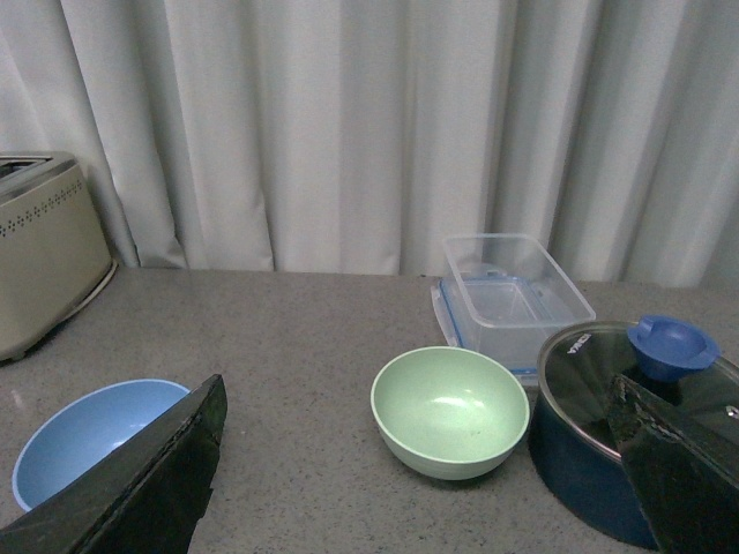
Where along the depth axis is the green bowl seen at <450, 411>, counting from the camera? I'd estimate 0.44 m.
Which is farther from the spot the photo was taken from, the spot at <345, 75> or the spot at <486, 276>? The spot at <486, 276>.
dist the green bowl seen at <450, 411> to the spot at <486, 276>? It's about 0.28 m.
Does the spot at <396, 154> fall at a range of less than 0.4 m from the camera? Nope.
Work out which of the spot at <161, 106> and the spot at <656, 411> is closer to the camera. The spot at <656, 411> is in front.
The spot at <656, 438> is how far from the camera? Its depth is about 0.08 m.
